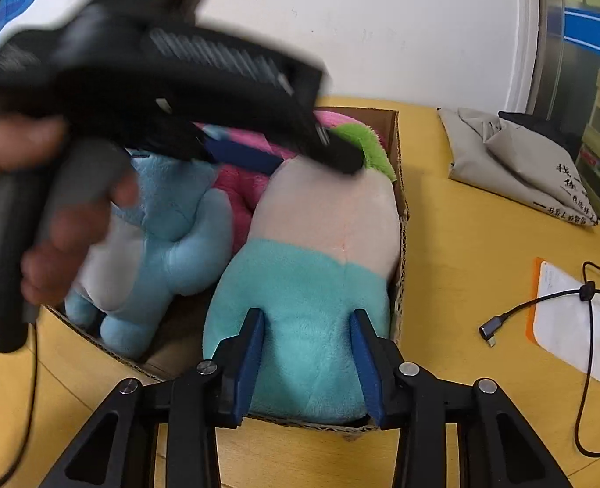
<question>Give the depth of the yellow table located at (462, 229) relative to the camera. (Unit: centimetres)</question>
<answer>I'd say 27cm.</answer>
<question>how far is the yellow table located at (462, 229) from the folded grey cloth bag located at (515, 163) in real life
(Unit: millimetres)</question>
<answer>About 179mm, straight-line.</answer>
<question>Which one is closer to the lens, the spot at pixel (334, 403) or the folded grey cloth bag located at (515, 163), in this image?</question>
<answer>The spot at pixel (334, 403) is closer to the camera.</answer>
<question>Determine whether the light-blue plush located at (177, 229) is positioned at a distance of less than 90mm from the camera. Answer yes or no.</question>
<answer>no</answer>
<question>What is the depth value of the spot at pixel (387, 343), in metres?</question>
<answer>Close to 0.09m.</answer>
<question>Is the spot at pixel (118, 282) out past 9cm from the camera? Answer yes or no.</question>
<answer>yes</answer>
